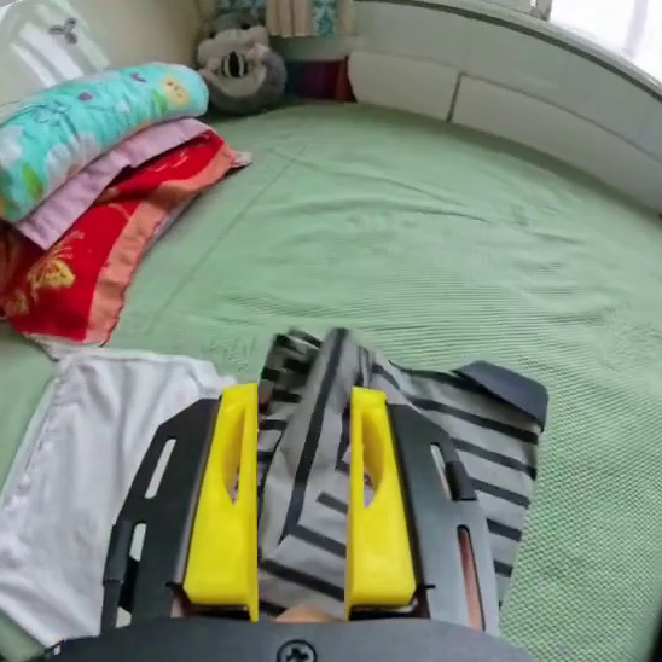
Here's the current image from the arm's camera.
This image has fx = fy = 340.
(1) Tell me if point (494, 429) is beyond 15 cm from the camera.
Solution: yes
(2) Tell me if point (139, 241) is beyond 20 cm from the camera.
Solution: yes
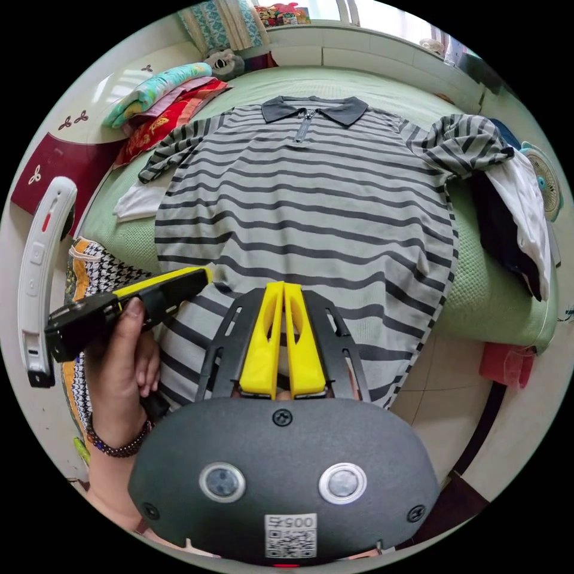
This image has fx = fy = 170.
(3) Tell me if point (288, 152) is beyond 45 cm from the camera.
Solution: no
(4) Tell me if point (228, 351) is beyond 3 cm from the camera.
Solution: yes
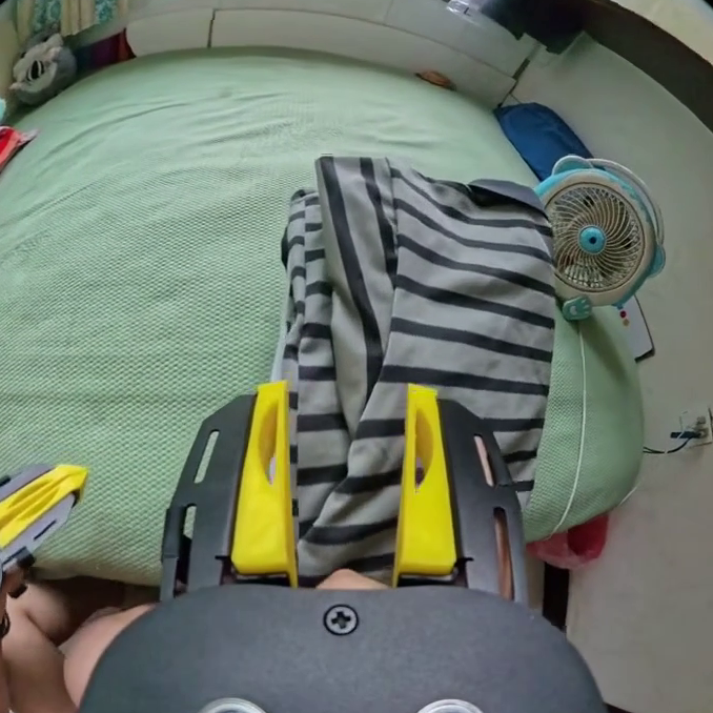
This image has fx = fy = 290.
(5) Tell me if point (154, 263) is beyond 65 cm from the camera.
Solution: no
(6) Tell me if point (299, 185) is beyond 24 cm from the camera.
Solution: yes
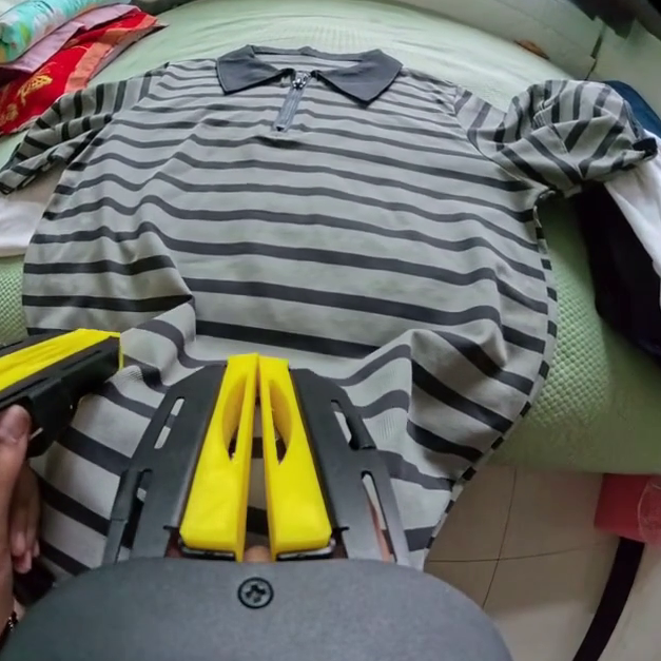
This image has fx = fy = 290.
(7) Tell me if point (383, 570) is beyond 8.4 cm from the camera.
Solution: no
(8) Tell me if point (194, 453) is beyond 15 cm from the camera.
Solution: no
